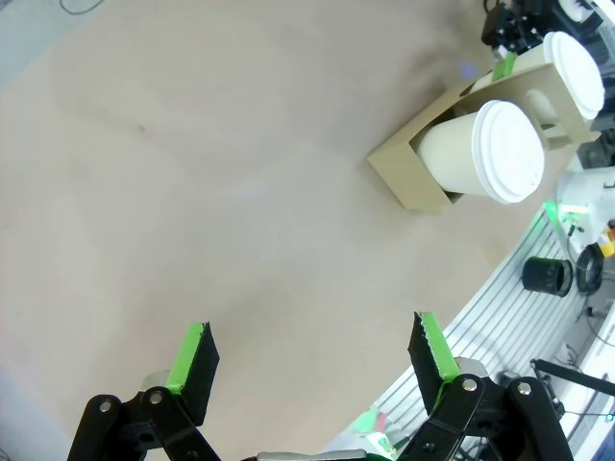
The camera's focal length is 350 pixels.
The nearer to the camera, of the surface at (66, 106) and the surface at (586, 334), is the surface at (66, 106).
From the lens, the surface at (216, 142) is about 36 cm away.
The camera sees the surface at (169, 143) at a depth of 34 cm.
Along the camera's viewing axis, the surface at (564, 340) is 77 cm out.
In this image, the depth of the surface at (179, 197) is roughly 35 cm.
The surface at (52, 180) appears at a camera distance of 30 cm.
